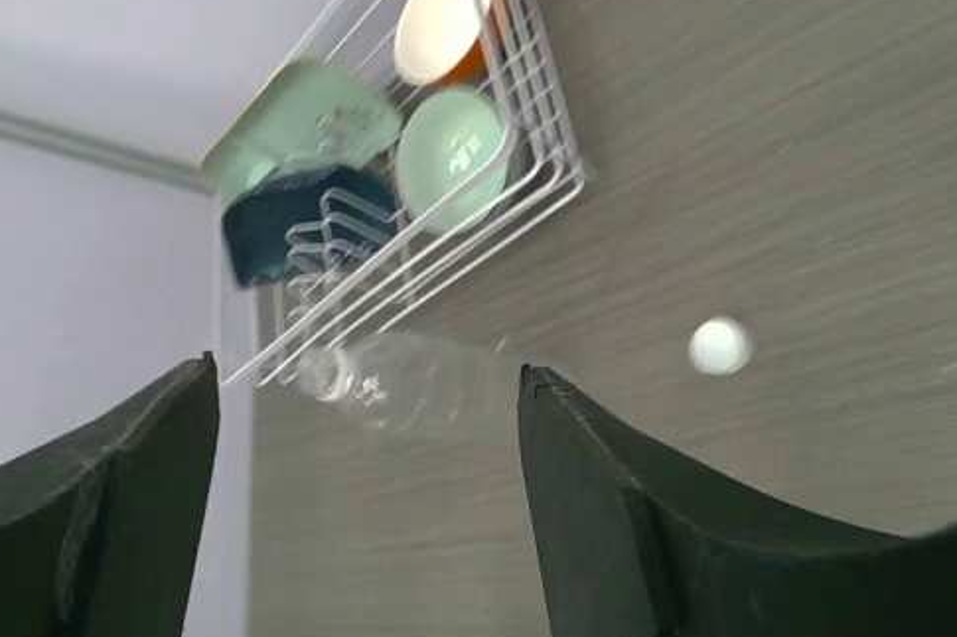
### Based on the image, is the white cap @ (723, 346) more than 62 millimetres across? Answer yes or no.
no

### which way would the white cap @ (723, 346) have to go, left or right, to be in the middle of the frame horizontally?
left

